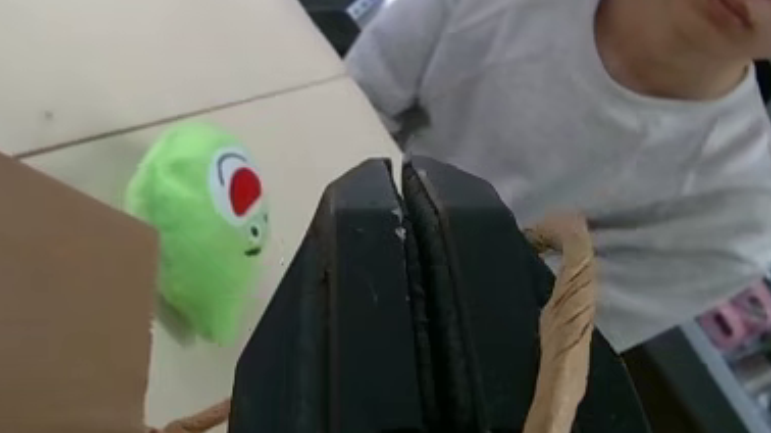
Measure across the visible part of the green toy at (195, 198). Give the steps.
Physical span ≈ 8.8 cm
Edges: (168, 131), (242, 313)
Span in the image = √((242 - 168)² + (313 - 131)²) = 196 px
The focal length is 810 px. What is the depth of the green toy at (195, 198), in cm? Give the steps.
Depth = focal length × physical span / span in the image = 810 × 8.8 / 196 = 36.4 cm
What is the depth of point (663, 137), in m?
0.757
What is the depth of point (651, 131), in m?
0.757
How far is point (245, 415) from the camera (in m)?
0.064
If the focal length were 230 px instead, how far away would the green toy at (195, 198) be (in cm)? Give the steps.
Depth = focal length × physical span / span in the image = 230 × 8.8 / 196 = 10.3 cm
